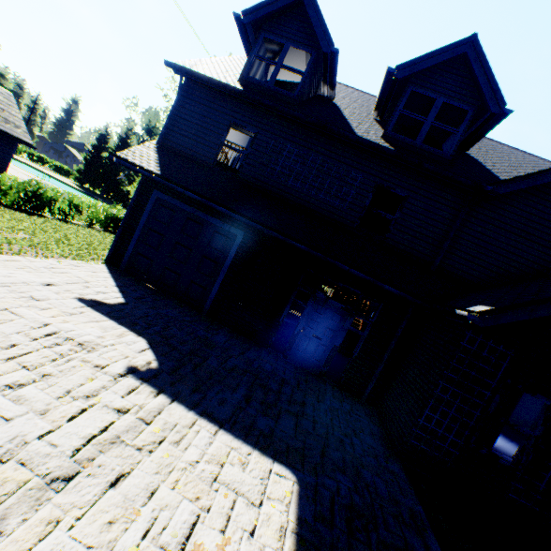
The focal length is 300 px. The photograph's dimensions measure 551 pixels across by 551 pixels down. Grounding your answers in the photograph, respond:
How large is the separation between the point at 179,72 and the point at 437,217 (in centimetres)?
931

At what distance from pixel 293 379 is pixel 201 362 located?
9.28ft

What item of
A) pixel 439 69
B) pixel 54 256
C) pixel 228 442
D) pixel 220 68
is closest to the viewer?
pixel 228 442

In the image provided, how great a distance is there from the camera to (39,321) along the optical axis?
196 inches

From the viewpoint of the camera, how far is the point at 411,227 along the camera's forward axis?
350 inches

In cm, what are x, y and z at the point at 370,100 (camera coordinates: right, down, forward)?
(407, -752, 1311)

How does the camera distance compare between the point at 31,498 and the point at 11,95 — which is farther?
the point at 11,95

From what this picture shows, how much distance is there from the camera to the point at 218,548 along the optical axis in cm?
297

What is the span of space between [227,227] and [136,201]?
338 centimetres

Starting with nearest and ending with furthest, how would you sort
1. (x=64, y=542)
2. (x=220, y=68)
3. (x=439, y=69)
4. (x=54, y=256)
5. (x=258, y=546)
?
(x=64, y=542) → (x=258, y=546) → (x=54, y=256) → (x=439, y=69) → (x=220, y=68)

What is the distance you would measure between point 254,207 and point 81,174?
59.1 metres

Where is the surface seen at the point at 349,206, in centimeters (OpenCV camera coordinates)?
(221, -208, 915)

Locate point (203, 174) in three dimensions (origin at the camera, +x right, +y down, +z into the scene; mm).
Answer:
(-2252, -3139, 9319)

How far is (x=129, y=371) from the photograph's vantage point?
484 centimetres

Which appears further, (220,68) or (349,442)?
(220,68)

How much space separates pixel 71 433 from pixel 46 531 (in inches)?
42.0

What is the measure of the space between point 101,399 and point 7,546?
1833 mm

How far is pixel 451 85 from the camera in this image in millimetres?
8985

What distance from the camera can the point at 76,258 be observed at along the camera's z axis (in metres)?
9.27

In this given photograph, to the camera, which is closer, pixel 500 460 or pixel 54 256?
pixel 500 460

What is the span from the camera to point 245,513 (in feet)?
11.3

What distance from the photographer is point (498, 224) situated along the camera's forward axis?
8579 millimetres

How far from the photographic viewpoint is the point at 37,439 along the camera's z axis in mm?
3155
